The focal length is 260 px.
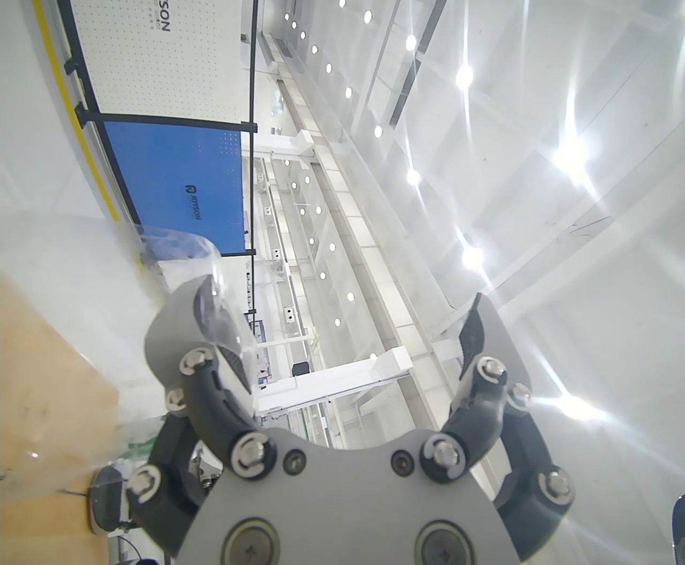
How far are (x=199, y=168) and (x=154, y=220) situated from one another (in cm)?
72.8

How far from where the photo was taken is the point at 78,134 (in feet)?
5.130

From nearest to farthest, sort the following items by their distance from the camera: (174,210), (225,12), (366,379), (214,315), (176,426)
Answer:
(176,426) → (214,315) → (225,12) → (174,210) → (366,379)

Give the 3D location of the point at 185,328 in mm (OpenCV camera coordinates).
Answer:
(-55, 15, 84)

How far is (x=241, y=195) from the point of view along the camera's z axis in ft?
7.958

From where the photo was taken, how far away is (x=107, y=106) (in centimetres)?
158.8

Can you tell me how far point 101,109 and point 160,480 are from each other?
2.552 m

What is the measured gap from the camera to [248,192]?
2.468 meters

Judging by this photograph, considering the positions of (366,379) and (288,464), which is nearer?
(288,464)

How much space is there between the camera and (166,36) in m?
1.416

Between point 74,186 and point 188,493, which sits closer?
point 188,493

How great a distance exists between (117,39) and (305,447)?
2403 mm

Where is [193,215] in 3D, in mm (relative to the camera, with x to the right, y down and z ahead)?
(-1503, -652, 2423)

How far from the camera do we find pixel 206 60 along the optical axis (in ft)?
5.186

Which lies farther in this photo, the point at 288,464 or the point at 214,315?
the point at 214,315

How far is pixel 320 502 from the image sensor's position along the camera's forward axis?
53mm

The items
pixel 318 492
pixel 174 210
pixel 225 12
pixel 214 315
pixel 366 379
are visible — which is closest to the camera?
pixel 318 492

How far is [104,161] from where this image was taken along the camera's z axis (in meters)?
1.846

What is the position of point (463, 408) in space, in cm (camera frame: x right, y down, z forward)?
(3.3, 3.7, 7.3)

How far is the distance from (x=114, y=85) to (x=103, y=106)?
174mm

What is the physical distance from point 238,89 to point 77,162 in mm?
1184

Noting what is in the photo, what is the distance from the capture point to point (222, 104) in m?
1.815

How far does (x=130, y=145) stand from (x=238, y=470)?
2.622 metres
